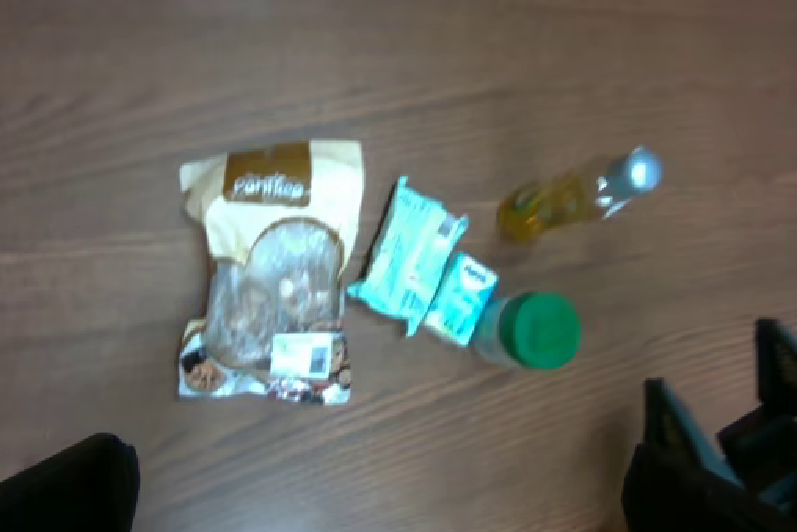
Prompt: Distance of the teal packet located at (x=422, y=229) from the lens? In inches, please. Number only.
Response: 18.3

Prompt: open gripper how much for the green-lidded jar located at (x=526, y=336)? In inches, please. Number only.
Response: 2.4

Prompt: How much does the green-lidded jar located at (x=526, y=336) measure along its longest side? In inches, please. Number only.
Response: 3.5

